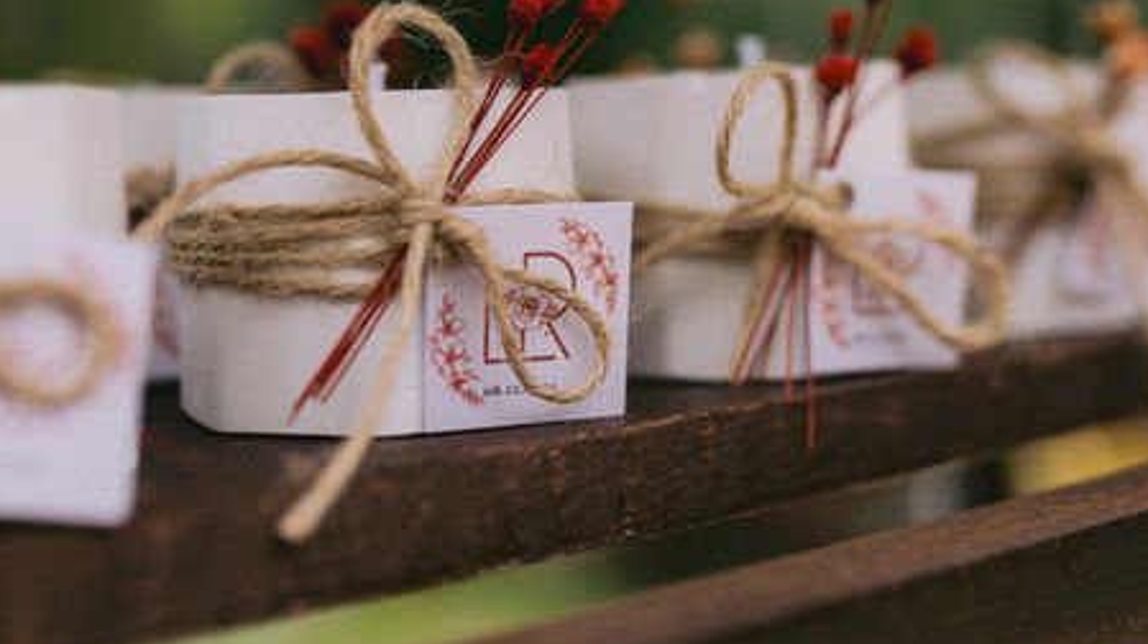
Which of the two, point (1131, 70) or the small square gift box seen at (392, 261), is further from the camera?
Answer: point (1131, 70)
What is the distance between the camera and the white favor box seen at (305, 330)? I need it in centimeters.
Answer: 31.5 cm
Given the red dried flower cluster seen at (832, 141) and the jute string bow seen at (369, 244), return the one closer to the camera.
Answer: the jute string bow
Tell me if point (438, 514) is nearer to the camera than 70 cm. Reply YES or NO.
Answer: YES
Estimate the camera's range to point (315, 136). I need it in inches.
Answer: 12.5 in
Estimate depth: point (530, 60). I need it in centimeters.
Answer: 31.9 cm
